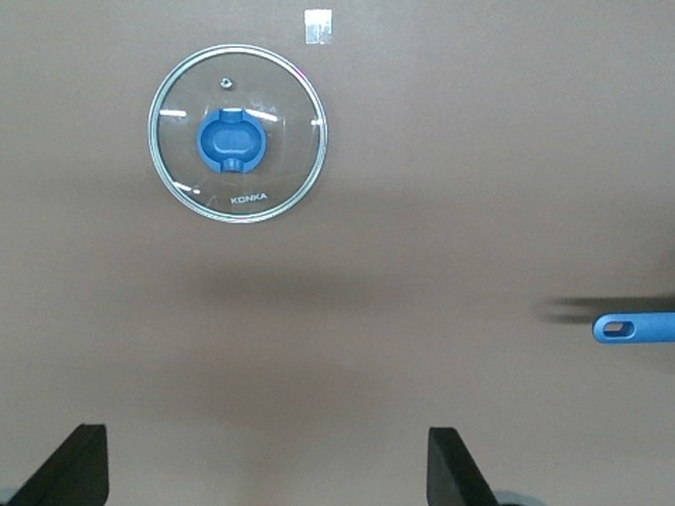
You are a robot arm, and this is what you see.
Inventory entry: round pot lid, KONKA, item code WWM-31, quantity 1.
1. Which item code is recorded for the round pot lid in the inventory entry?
The recorded item code is WWM-31.
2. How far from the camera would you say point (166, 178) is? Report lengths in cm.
51.6 centimetres
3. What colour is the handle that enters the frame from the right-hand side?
The handle at the right-hand side is blue.
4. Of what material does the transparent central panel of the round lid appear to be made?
Apparently glass
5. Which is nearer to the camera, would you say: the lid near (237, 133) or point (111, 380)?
the lid near (237, 133)
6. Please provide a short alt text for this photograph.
A round, transparent lid rests on a plain surface, with a handle partly visible at the right edge and dark gripper jaws below.
